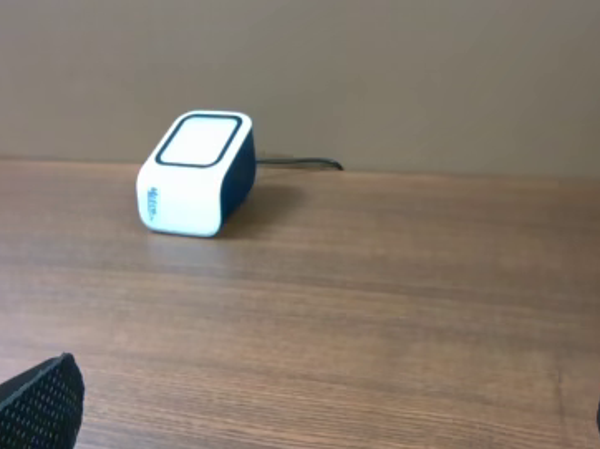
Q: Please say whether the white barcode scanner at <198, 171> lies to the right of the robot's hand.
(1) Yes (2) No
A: 2
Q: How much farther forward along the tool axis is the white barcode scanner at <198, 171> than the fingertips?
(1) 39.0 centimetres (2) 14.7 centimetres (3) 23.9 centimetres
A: 1
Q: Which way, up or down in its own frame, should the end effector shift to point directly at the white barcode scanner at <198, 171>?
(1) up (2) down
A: 2
